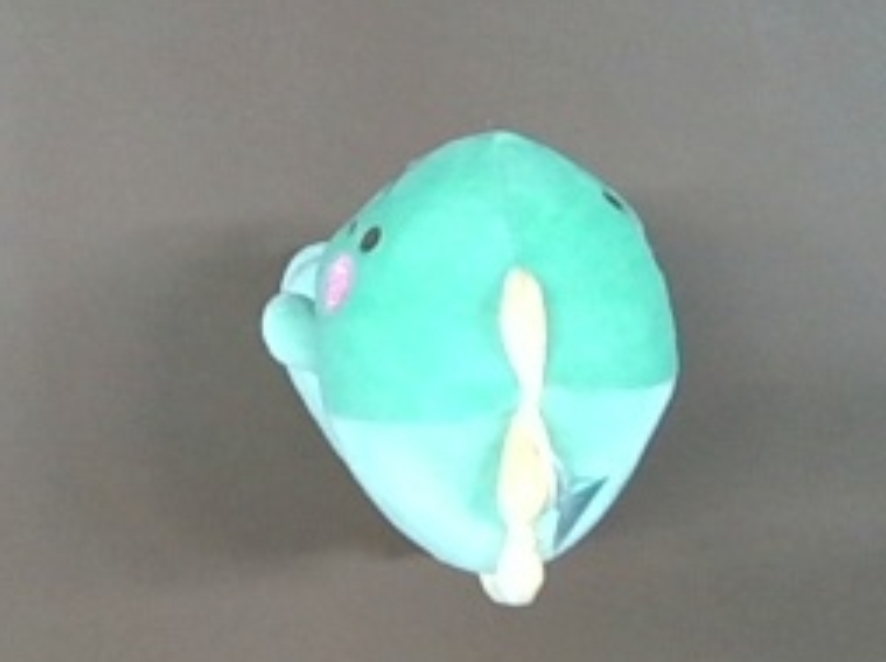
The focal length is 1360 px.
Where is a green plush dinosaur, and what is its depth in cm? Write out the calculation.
Pixel: (474, 341)
Edges: (364, 484), (617, 193)
Size in the image = sqrt((617 - 364)**2 + (484 - 193)**2) = 386 px
Physical size ~ 11.0 cm
Depth = focal length * physical size / size in the image = 1360 * 11.0 / 386 = 38.8 cm
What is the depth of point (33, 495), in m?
0.55
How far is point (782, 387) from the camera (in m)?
0.54
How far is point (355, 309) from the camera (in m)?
0.39
